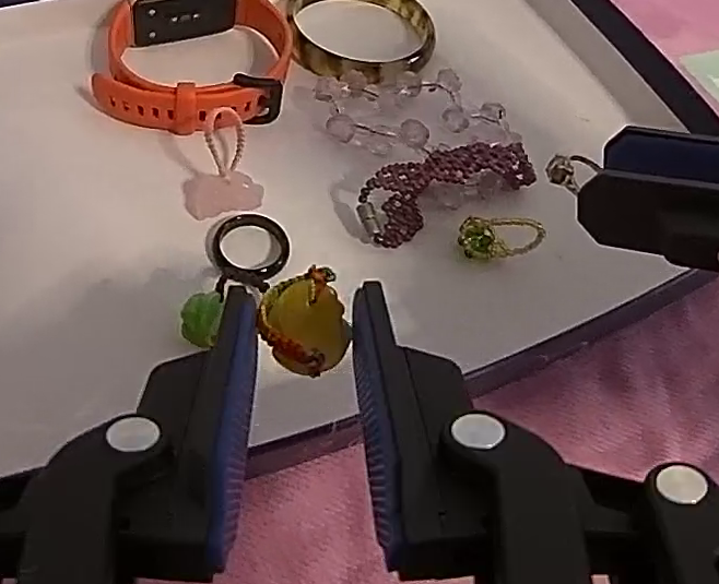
Give the depth of the spot at 238,57 relative to the camera.
=> 23.5 centimetres.
Give the depth of the spot at 308,197 relative to the camera.
=> 20.9 centimetres.
Give the depth of the spot at 27,240 relative to the camera.
=> 18.0 centimetres.
Give the depth of the spot at 28,12 relative to the camera.
=> 21.1 centimetres.
Give the depth of the spot at 187,523 relative to the camera.
=> 7.5 centimetres.
Give the depth of the spot at 611,115 relative to the camera.
=> 26.0 centimetres.
